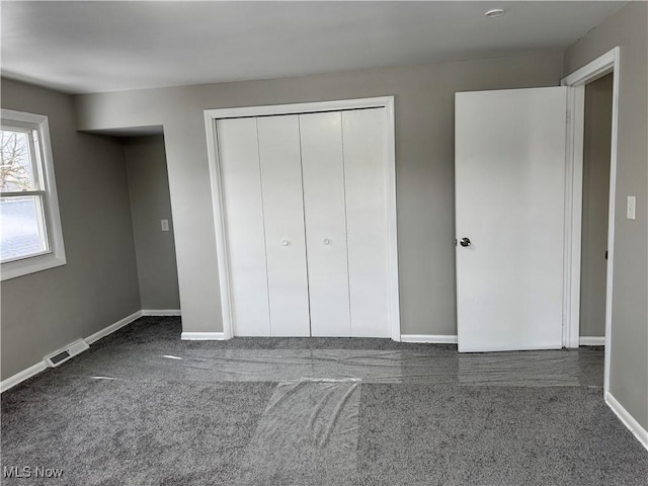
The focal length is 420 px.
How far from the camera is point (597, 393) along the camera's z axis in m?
2.54

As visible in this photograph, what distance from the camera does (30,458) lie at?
2191 mm

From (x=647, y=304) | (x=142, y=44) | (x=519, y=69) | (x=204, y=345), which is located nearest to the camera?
(x=647, y=304)

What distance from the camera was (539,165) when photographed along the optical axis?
3000 millimetres

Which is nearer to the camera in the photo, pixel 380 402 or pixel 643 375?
pixel 643 375

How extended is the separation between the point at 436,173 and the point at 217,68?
1.81m

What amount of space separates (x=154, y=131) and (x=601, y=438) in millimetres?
4016

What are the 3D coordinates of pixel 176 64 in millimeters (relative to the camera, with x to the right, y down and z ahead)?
(-1002, -1216, 2889)

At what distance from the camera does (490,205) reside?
307cm

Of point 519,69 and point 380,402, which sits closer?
point 380,402

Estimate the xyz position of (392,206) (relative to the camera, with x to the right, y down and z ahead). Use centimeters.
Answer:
(54, -29, 338)

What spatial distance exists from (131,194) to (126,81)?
4.74ft

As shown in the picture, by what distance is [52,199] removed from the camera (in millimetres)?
3445

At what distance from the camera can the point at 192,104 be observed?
353 centimetres

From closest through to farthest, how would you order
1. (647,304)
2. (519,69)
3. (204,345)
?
(647,304)
(519,69)
(204,345)

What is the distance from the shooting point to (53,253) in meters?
3.48

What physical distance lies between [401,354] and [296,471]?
4.82 ft

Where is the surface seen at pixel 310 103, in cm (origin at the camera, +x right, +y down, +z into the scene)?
(-11, -111, 339)

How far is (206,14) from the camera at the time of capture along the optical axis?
2.07 metres

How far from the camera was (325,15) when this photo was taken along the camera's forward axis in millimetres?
2164

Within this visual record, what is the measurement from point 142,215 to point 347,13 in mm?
3197

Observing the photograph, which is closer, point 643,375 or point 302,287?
point 643,375

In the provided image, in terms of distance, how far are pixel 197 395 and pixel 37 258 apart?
1.75 metres
